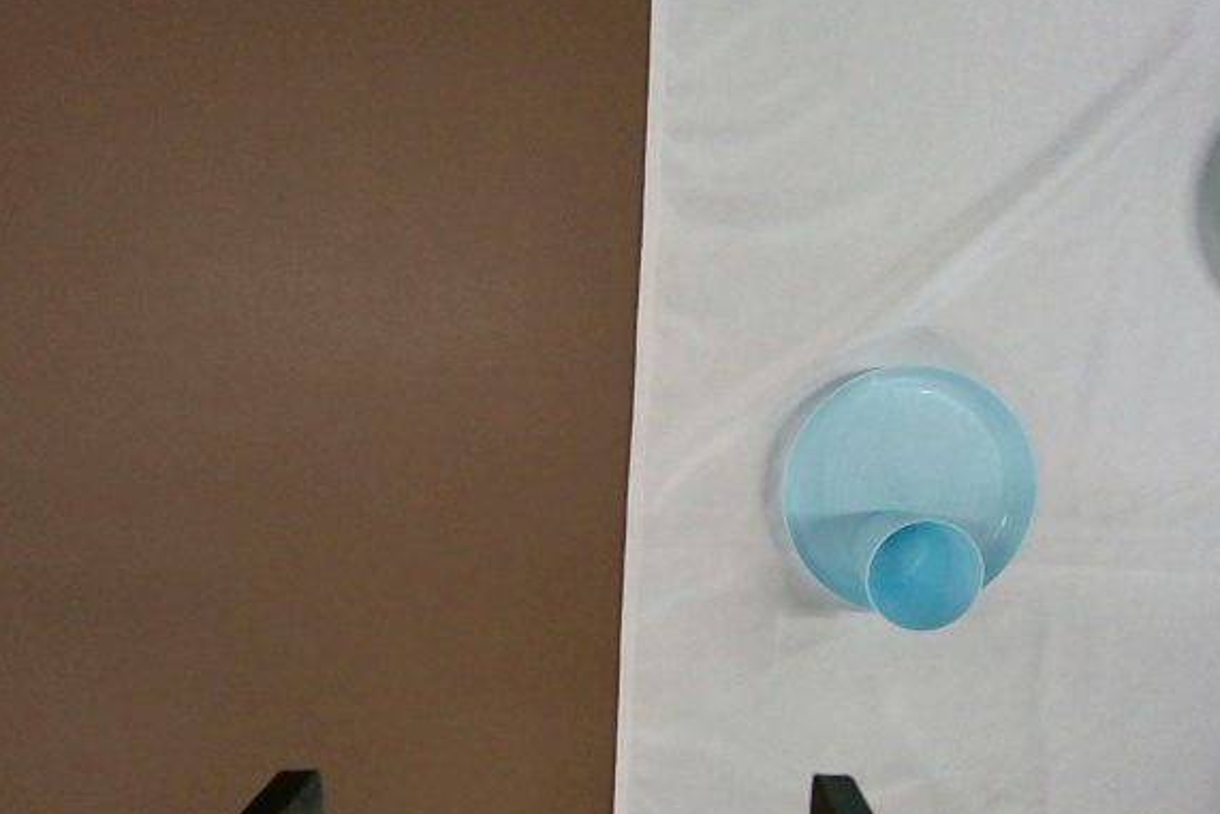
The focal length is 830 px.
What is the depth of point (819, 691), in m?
0.648
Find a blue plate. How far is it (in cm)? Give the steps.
Position in the image: (917, 441)
Edge pixels: (785, 504), (1032, 456)
Size in the image = √((1032 - 785)² + (504 - 456)²) = 252 px
True size ≈ 18.7 cm
Distance from the camera = focal length × true size / size in the image = 830 × 18.7 / 252 = 61.6 cm
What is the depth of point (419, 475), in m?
0.631
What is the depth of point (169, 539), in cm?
64.4
